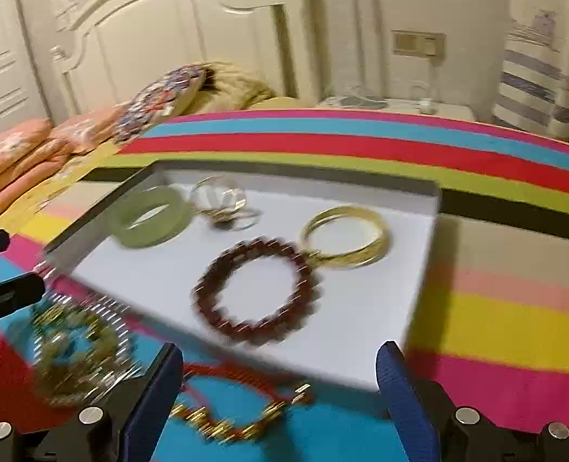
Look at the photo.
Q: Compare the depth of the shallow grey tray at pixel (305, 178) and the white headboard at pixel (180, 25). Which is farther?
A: the white headboard
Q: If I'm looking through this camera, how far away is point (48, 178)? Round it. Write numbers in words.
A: one hundred seven centimetres
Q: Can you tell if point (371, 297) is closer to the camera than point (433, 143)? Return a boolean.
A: true
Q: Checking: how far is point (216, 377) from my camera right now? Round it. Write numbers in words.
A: sixteen centimetres
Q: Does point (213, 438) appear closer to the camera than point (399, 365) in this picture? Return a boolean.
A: false
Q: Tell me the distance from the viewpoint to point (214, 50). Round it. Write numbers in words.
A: one hundred seventeen centimetres
